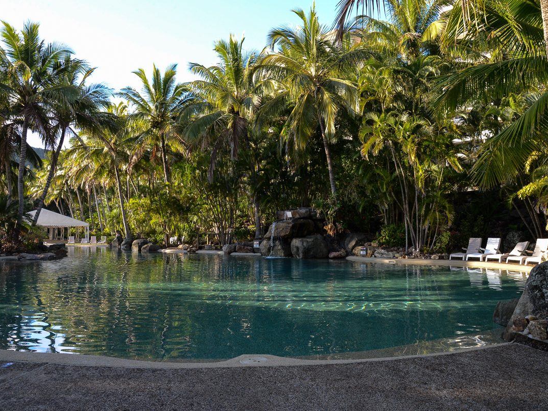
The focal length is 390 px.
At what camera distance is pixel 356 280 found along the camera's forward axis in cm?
1027

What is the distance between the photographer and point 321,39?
59.3 ft

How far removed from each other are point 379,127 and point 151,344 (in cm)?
1173

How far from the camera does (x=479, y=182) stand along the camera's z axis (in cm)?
856

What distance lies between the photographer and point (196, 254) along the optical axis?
22438 millimetres

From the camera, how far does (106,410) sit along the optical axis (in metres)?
2.66

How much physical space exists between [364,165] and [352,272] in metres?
6.36

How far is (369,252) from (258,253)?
6.00m

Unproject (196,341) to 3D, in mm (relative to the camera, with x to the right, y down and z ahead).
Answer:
(-991, 1744, 4964)

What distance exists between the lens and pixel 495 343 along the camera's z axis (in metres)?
4.53

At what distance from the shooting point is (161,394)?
292 cm

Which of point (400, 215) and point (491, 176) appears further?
point (400, 215)

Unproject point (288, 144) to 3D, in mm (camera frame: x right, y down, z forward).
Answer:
(676, -2911, 18426)

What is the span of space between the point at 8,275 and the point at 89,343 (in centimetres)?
870

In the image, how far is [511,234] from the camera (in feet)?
50.9

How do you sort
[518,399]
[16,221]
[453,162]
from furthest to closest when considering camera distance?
[16,221] > [453,162] > [518,399]

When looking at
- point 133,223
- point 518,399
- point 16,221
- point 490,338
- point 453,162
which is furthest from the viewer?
point 133,223

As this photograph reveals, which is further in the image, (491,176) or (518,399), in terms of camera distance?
(491,176)

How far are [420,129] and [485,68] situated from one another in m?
8.44

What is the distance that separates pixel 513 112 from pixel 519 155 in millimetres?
6319

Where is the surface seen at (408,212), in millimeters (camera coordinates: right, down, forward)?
(5394, 277, 15701)

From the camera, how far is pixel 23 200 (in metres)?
18.3
